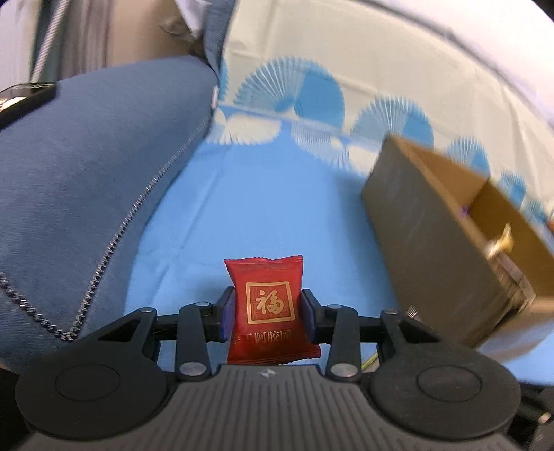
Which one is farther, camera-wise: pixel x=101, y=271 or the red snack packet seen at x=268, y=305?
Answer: Pixel x=101, y=271
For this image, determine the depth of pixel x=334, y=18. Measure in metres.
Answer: 0.462 metres
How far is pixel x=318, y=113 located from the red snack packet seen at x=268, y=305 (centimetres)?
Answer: 56.1 centimetres
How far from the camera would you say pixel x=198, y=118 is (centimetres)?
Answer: 43.7 centimetres
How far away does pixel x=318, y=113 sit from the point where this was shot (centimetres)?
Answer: 58.1 centimetres
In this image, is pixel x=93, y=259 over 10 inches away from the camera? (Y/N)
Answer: N
